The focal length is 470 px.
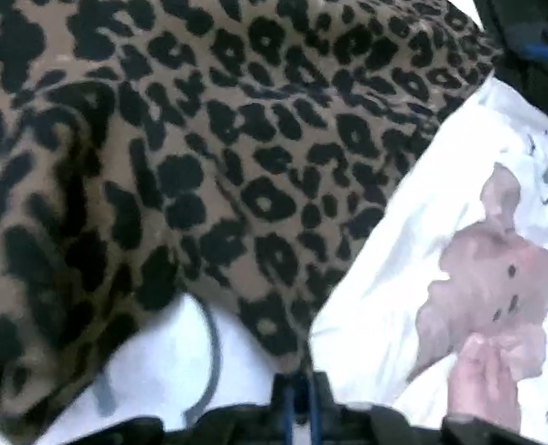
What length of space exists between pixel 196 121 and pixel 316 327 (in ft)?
0.326

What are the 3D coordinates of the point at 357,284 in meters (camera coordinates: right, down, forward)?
(0.039, 0.029, 0.217)

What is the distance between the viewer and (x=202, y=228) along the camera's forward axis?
17.5cm

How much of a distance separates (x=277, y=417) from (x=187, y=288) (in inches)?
3.27

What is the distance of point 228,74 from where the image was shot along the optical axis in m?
0.205

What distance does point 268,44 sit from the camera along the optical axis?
215 mm

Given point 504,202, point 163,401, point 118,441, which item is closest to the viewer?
point 118,441

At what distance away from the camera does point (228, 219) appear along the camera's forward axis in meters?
0.179

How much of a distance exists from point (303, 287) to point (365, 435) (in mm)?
107

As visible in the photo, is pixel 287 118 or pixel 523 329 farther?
pixel 523 329

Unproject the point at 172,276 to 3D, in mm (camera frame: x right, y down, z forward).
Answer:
(-38, 20, 171)

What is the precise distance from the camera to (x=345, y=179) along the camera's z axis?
22.3 centimetres

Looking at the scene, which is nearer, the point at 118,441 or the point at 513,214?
the point at 118,441

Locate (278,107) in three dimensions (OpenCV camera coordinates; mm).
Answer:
(2, -52, 209)

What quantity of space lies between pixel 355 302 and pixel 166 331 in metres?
0.089

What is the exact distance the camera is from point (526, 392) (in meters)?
0.286

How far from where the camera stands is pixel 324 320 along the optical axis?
0.201 meters

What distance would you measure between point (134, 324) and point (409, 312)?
13.9 cm

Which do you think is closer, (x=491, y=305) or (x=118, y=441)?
(x=118, y=441)

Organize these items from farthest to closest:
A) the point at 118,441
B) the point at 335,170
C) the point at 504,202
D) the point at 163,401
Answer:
1. the point at 504,202
2. the point at 335,170
3. the point at 163,401
4. the point at 118,441

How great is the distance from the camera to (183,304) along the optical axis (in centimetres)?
17.4

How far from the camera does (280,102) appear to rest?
0.211 m

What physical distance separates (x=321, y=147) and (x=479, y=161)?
0.144 metres
